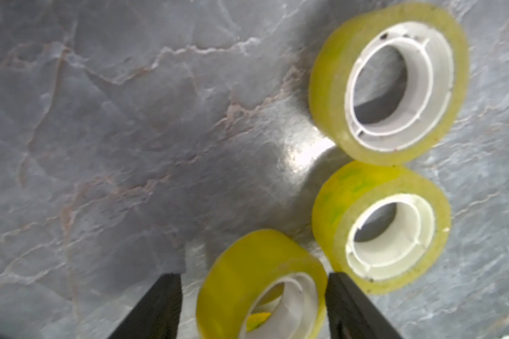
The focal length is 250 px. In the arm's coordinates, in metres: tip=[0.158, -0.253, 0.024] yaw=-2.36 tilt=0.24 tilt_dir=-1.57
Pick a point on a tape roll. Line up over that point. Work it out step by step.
Tape roll: at (256, 295)
Where the gripper would land: (249, 286)
Error right in the picture: about 0.000 m
Error up in the picture: about 0.010 m, ignoring height (the point only appears below the landing spot because of the viewpoint)
Picture right, in the arm's axes = (cos(yaw), sin(yaw)) = (cos(-2.36), sin(-2.36)) = (-0.710, -0.704)
Picture up, in the arm's axes = (-sin(yaw), cos(yaw)) = (0.704, -0.710)
Move = error right * picture right + error up * picture up = 0.000 * (-0.710, -0.704) + 0.010 * (0.704, -0.710) = (0.007, -0.007) m
New position = tip + move = (0.158, -0.253) + (0.007, -0.007) = (0.165, -0.260) m
Distance to move = sqrt(0.007^2 + (-0.007)^2) = 0.010 m
Lined up already (within 0.02 m)? 0.010 < 0.02, so yes
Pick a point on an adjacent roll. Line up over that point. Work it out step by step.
Adjacent roll: at (382, 225)
Where the gripper would land: (249, 286)
Error right in the picture: about 0.061 m
Error up in the picture: about 0.011 m
Picture right, in the arm's axes = (cos(yaw), sin(yaw)) = (cos(-2.36), sin(-2.36)) = (-0.710, -0.704)
Picture up, in the arm's axes = (-sin(yaw), cos(yaw)) = (0.704, -0.710)
Move = error right * picture right + error up * picture up = 0.061 * (-0.710, -0.704) + 0.011 * (0.704, -0.710) = (-0.036, -0.051) m
New position = tip + move = (0.158, -0.253) + (-0.036, -0.051) = (0.122, -0.304) m
Distance to move = sqrt((-0.036)^2 + (-0.051)^2) = 0.062 m
Lined up already (within 0.02 m)? 0.062 >= 0.02, so no
